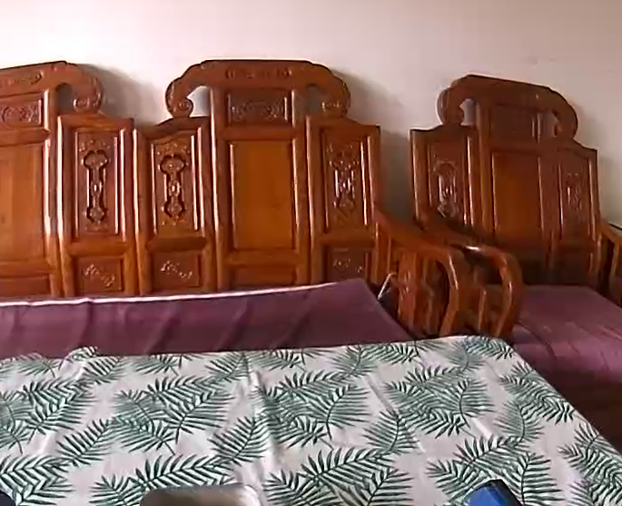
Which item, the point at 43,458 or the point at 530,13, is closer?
the point at 43,458

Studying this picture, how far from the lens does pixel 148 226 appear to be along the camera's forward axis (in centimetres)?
151.0

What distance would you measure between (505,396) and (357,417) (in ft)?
0.853

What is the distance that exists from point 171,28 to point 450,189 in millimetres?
948

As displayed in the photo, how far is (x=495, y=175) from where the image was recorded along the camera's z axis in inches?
66.54

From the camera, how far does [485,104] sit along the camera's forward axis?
1667 millimetres

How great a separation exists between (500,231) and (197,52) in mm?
1057

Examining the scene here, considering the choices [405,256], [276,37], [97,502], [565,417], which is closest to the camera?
[97,502]

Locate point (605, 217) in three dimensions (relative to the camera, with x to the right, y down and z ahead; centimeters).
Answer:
(109.7, -16.3, 188.1)

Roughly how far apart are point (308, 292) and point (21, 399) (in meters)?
0.901

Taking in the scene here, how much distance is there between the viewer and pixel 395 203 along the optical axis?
1.722 metres

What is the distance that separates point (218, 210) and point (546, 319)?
93.5 cm

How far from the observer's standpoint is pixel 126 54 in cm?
148.5

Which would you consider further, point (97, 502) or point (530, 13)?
point (530, 13)

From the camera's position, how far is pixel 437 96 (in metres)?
1.677

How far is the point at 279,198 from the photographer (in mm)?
1576

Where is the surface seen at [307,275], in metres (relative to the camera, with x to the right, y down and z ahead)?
(-0.010, 0.065, 1.600)

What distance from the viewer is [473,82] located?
165.0 centimetres

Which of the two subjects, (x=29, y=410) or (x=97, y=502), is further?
(x=29, y=410)

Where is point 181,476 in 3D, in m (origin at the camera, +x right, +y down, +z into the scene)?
(-0.153, 0.265, 0.616)

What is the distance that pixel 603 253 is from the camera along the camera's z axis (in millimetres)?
1707

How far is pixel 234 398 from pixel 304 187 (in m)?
0.889

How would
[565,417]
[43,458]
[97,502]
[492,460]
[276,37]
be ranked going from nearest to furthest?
[97,502] → [43,458] → [492,460] → [565,417] → [276,37]
